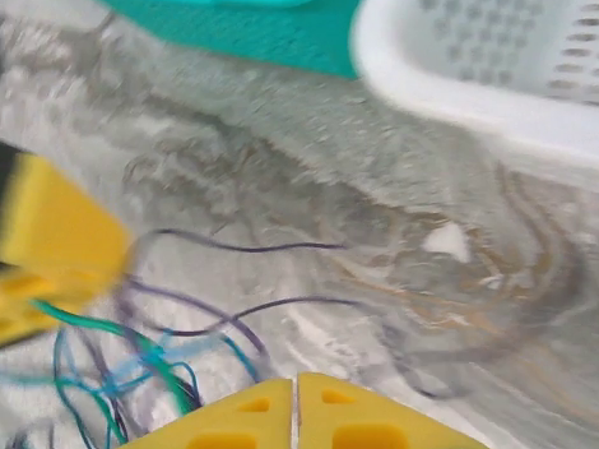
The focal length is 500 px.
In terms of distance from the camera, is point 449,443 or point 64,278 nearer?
point 449,443

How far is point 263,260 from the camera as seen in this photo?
272 mm

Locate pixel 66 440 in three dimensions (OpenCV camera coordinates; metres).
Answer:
(-0.129, 0.120, 0.274)

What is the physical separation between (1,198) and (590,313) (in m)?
0.213

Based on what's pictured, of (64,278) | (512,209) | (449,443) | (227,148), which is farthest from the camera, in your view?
(227,148)

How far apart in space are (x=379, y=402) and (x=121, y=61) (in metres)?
0.391

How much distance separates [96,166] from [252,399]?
1.046 ft

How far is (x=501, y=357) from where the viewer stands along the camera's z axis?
208 mm

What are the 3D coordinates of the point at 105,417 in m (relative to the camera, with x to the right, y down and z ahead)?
(-0.106, 0.106, 0.270)

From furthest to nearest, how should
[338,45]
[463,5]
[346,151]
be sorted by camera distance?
[346,151] → [338,45] → [463,5]

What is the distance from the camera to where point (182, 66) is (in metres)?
0.365

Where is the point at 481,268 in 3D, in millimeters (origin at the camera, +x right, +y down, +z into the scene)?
(81, 20, 225)

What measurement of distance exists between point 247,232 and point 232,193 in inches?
1.18

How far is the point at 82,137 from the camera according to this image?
38.0cm

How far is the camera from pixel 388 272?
24.2 centimetres

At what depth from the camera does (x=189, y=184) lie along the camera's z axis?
315mm

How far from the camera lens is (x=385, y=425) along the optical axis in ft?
0.238

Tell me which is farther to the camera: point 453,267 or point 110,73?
point 110,73

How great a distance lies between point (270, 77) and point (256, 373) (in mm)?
188

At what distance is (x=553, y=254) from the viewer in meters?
0.216

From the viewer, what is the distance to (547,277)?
0.213 m

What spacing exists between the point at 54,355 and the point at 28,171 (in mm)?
209
